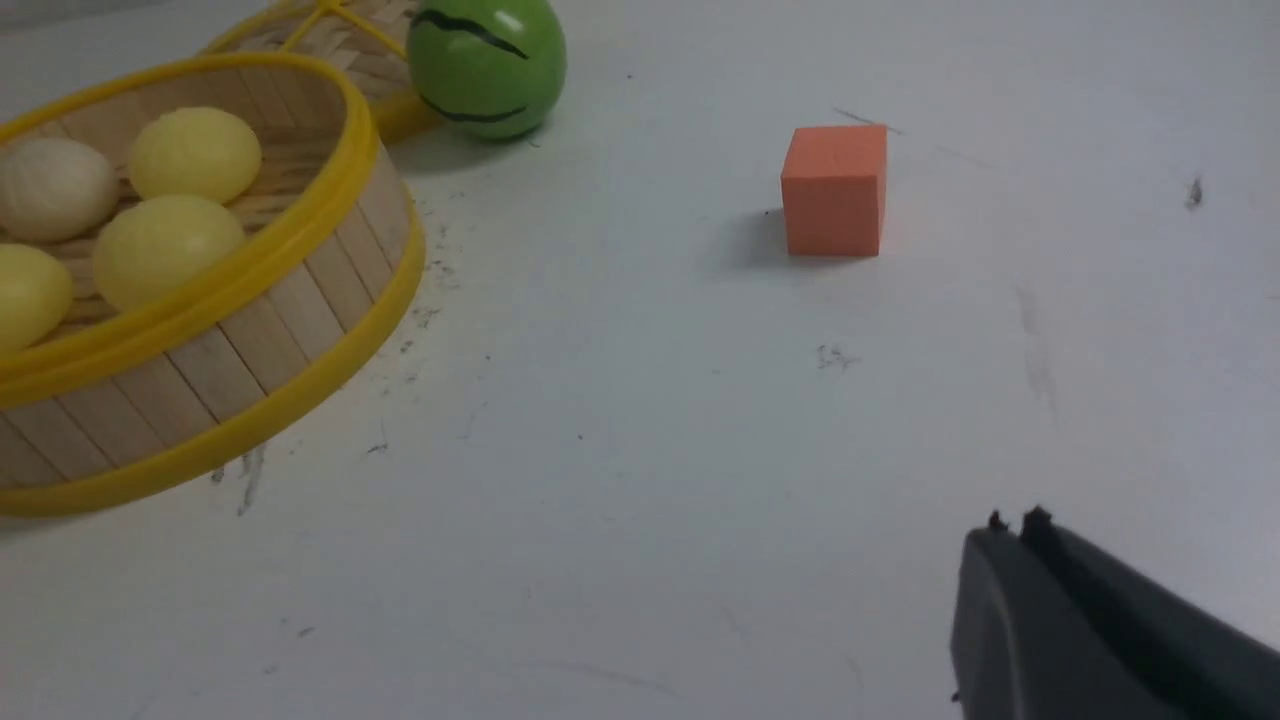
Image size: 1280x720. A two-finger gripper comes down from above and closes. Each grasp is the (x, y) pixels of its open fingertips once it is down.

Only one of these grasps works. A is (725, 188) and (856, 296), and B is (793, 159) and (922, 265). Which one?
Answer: B

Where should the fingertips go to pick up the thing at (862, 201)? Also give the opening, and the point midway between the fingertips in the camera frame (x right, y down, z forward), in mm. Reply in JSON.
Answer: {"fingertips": [[765, 213], [918, 211]], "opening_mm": 57, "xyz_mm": [68, -62, 344]}

